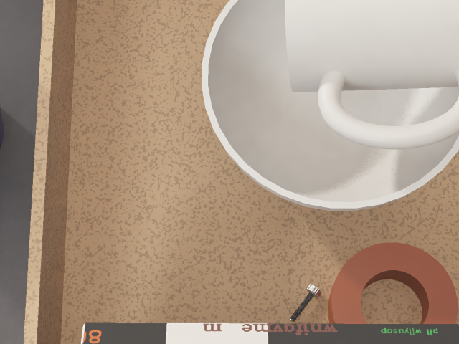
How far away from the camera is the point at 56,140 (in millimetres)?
536

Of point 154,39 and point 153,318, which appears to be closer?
point 153,318

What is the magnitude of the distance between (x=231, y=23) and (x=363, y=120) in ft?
0.275

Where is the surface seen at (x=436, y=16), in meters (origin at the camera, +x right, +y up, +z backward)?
(0.087, 0.065, -0.489)

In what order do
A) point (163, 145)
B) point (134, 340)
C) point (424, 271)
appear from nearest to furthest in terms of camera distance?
point (134, 340) < point (424, 271) < point (163, 145)

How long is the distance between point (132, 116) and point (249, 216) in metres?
0.079

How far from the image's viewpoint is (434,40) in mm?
493

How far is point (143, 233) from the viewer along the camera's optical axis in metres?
0.571

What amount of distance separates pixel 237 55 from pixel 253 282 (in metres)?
0.113

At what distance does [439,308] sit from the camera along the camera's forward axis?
0.541 meters

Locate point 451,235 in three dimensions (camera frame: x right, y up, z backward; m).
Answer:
(0.109, -0.031, -0.572)

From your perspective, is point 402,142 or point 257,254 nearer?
point 402,142

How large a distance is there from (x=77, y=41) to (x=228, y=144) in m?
0.118

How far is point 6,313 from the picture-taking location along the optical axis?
561 millimetres

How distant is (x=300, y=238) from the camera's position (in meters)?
0.571

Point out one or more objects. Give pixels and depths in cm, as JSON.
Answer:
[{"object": "bolt", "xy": [311, 294], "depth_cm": 55.7}]

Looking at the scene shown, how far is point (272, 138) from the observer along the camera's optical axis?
0.582 m

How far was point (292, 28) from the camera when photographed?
0.498m
